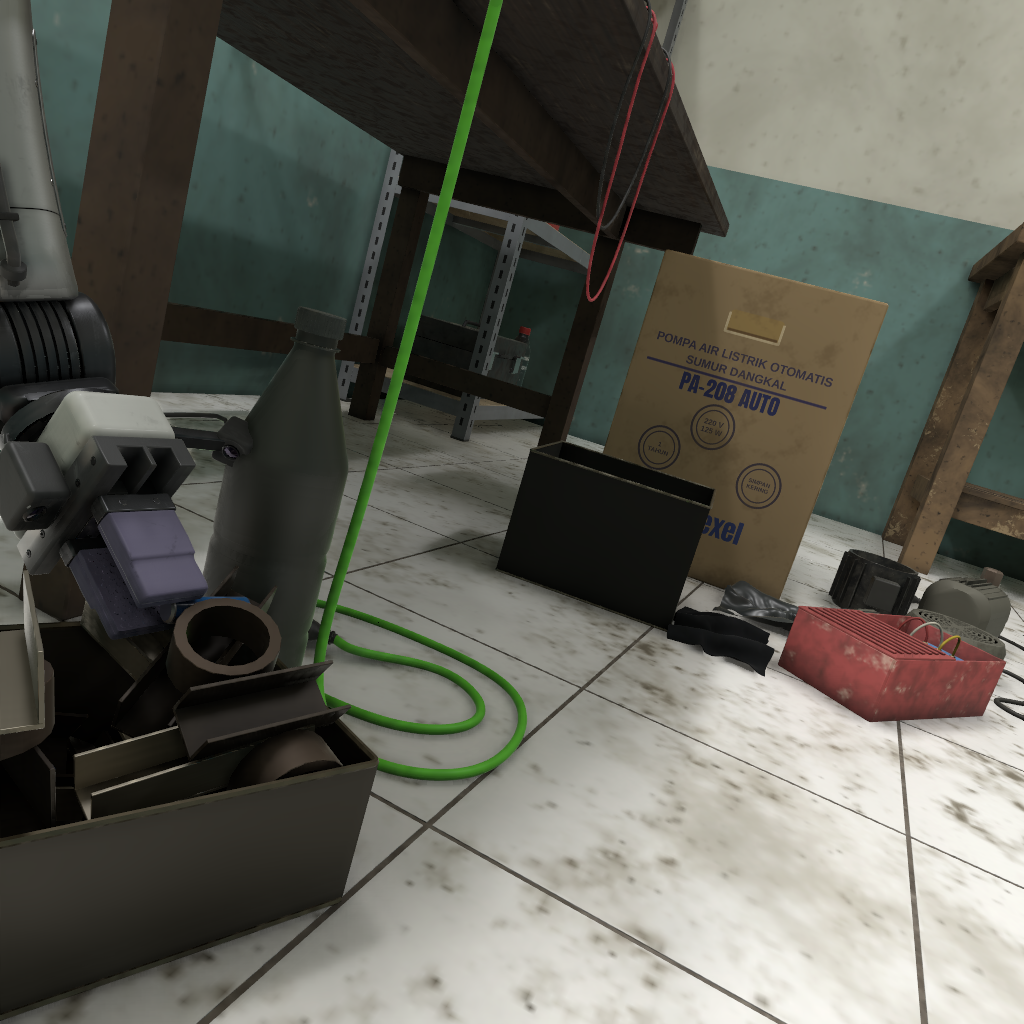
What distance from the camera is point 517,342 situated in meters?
2.42

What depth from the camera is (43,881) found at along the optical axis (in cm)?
31.5

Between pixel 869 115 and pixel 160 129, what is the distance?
2599mm

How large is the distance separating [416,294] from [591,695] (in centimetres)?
42.5

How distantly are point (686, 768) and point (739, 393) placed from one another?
0.76 meters

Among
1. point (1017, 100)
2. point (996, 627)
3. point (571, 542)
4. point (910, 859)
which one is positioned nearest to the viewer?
point (910, 859)

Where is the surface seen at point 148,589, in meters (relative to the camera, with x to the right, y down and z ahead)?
(-0.181, 0.039, 0.406)

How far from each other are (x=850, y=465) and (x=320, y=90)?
2.00 metres

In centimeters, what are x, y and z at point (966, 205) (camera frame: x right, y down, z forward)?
(139.1, -93.8, 249.8)

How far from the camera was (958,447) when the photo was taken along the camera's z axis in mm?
2067

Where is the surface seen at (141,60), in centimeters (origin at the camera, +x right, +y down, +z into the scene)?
(-25.2, -30.8, 55.6)

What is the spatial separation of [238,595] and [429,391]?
1669 millimetres

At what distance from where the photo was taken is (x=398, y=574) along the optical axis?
970 mm

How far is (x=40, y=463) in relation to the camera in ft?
1.36

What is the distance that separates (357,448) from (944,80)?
7.146 ft

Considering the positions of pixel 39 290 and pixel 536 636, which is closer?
pixel 39 290

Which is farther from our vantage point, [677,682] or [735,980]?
[677,682]

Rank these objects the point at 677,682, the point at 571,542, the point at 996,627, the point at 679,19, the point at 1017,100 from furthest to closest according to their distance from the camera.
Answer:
the point at 679,19
the point at 1017,100
the point at 996,627
the point at 571,542
the point at 677,682

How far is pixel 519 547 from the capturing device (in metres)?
1.08

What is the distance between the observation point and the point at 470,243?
2.70m

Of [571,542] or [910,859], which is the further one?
[571,542]

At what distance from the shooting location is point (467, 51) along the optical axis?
0.92m

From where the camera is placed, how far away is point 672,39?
2.64 meters
